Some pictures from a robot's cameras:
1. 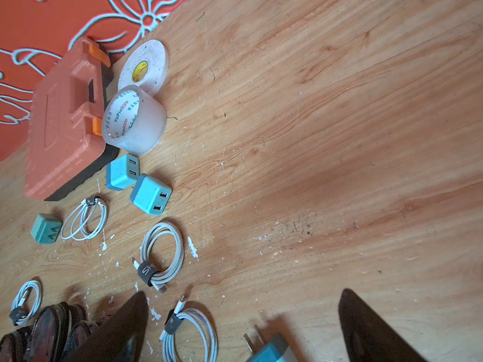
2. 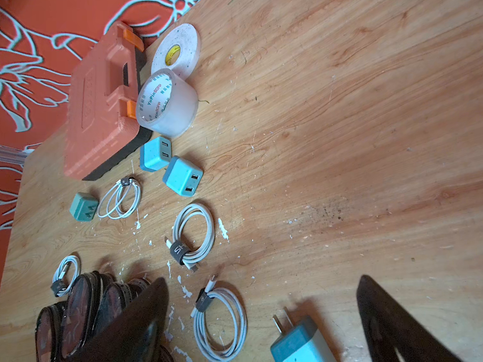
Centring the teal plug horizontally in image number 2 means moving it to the right.
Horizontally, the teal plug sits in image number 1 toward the left.
